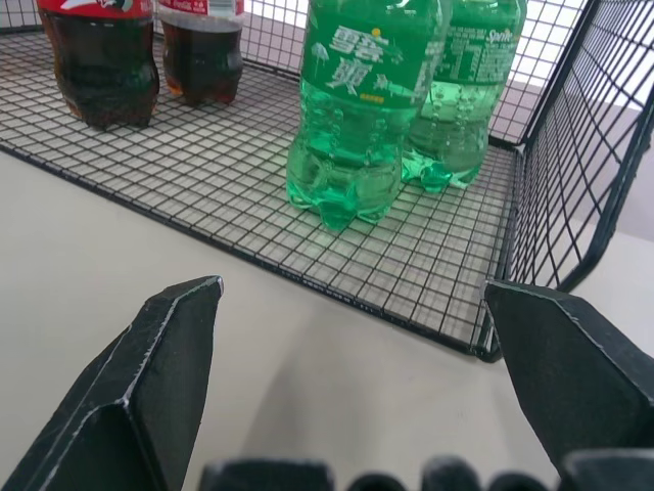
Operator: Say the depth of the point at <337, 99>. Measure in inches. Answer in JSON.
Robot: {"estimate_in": 7.1}
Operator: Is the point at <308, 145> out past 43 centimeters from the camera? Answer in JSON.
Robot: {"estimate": false}
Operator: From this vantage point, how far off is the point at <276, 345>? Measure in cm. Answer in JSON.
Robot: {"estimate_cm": 15.6}
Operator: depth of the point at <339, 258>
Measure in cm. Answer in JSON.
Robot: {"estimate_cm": 20.6}
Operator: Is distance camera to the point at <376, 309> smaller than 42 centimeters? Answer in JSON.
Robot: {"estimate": true}
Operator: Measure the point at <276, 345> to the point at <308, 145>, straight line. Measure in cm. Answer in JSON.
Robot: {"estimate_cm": 9.8}
